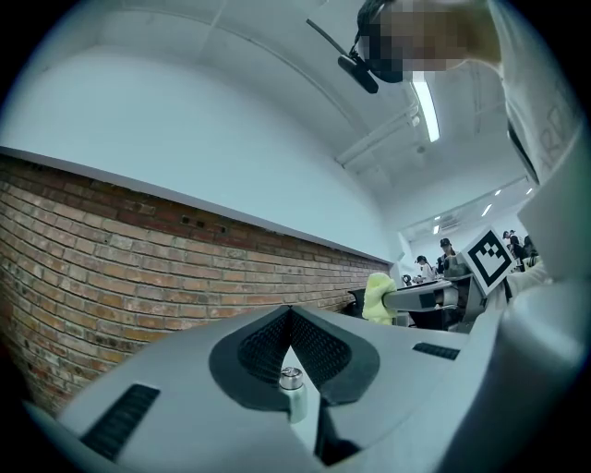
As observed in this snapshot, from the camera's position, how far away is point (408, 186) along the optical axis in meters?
2.693

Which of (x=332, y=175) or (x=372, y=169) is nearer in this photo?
(x=332, y=175)

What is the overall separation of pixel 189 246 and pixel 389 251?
121.35 inches

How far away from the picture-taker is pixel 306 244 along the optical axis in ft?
3.614

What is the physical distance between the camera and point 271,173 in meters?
0.885

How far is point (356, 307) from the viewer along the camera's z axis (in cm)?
101.6

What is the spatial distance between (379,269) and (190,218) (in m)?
2.657

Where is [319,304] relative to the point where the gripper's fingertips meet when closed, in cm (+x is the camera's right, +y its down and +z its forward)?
(17.2, 46.5, 89.0)

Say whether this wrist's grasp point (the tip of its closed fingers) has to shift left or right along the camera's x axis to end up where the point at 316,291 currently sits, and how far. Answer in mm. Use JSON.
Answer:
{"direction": "right", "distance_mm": 151}

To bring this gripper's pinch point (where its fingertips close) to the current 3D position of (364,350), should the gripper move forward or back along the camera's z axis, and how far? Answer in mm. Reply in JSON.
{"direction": "back", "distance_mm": 65}

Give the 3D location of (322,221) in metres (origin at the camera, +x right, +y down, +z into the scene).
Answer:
(0.221, -0.126, 1.115)

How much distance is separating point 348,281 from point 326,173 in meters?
1.224

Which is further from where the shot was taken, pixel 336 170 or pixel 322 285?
pixel 336 170

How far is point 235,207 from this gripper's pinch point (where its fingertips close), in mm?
641

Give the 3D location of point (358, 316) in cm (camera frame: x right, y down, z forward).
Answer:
(53.5, 67.5, 103.0)

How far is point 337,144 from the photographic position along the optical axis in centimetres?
204.5

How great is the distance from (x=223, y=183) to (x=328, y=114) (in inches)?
75.52

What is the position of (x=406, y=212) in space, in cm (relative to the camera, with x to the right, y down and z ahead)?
(255.6, -54.9, 269.6)

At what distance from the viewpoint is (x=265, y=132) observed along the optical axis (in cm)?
99.2

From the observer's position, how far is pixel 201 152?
0.584m

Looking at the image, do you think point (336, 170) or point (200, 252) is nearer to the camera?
point (200, 252)

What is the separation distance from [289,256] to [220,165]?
0.697 m

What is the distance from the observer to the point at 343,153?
1.862 metres

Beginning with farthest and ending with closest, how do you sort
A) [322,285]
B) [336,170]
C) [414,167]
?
1. [414,167]
2. [336,170]
3. [322,285]

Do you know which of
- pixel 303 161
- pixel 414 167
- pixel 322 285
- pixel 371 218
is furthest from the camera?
pixel 414 167

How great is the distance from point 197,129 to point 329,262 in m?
1.384

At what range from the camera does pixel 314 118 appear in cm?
163.5
